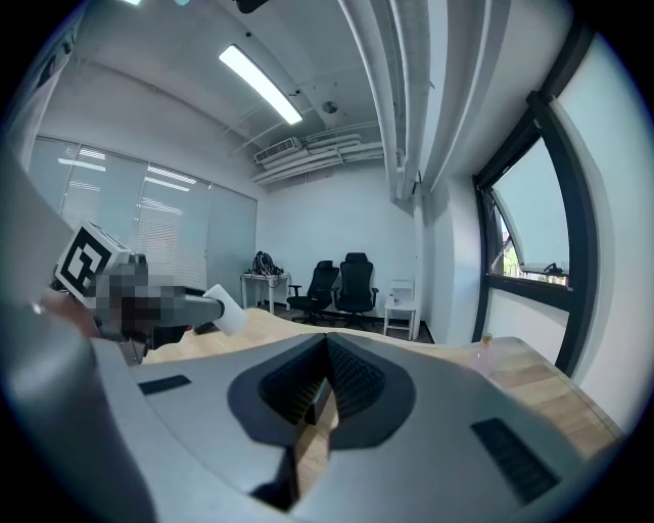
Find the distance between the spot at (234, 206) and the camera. 2.75 meters
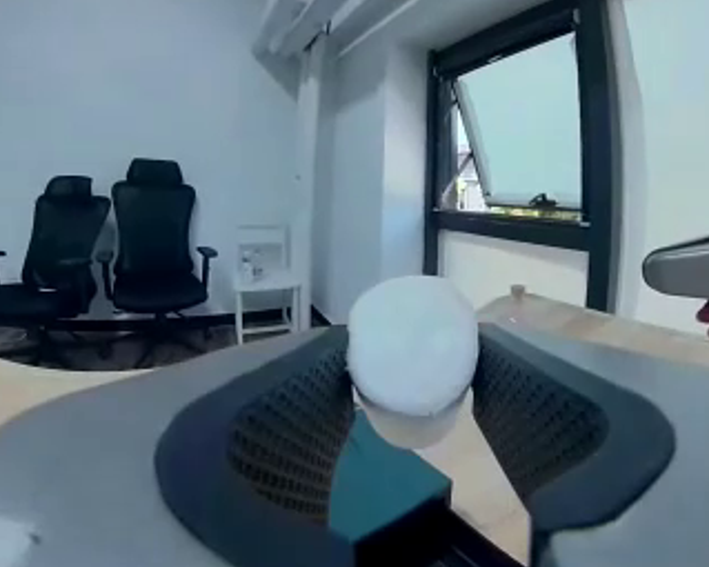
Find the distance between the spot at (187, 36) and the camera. 1.86 meters
